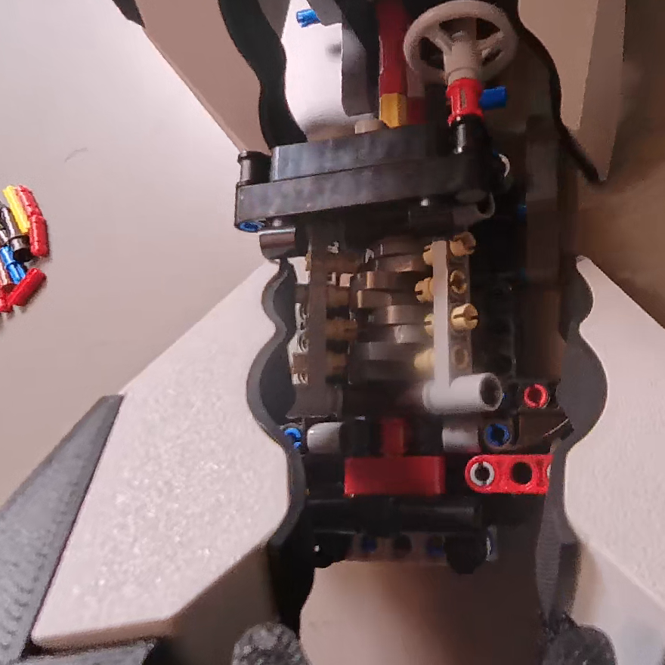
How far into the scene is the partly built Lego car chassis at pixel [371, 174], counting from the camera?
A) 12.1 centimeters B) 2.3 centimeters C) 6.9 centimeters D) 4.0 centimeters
A
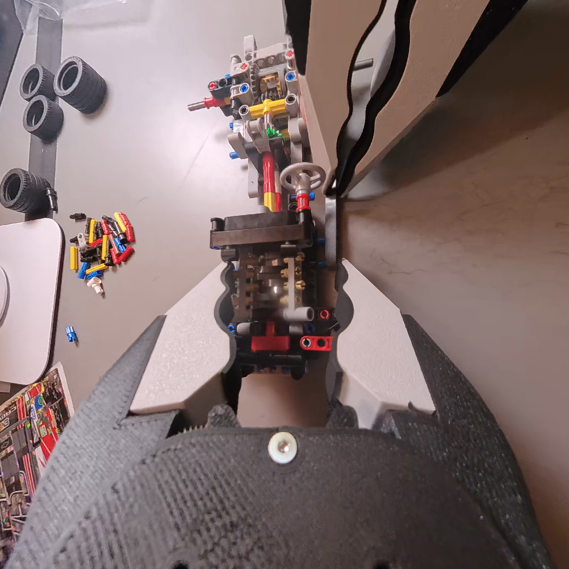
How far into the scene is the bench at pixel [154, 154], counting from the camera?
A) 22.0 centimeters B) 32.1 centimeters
A
